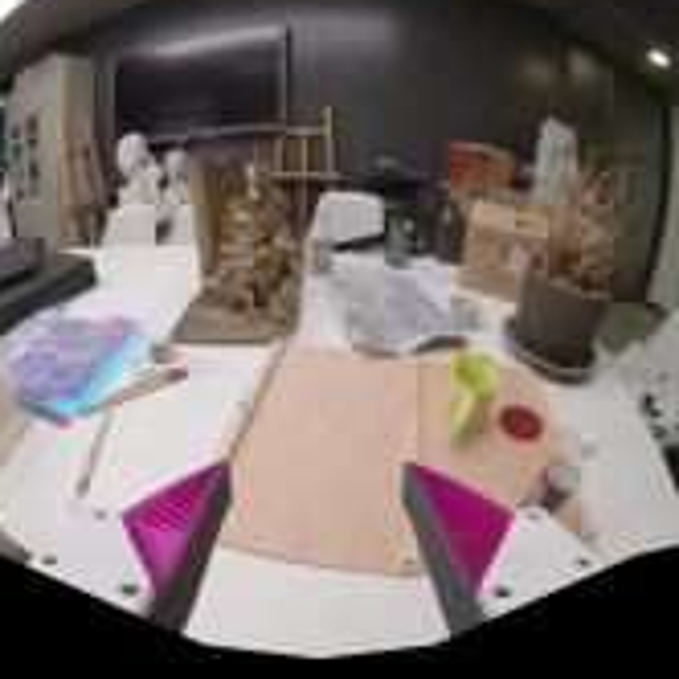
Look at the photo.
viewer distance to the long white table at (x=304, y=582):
13.5 inches
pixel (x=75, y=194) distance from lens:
82.4 inches
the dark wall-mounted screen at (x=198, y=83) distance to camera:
78.5 inches
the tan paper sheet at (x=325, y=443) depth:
21.1 inches
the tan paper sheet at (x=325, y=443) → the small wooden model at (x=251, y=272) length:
16.1 inches
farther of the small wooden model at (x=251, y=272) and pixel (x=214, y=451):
The small wooden model at (x=251, y=272)
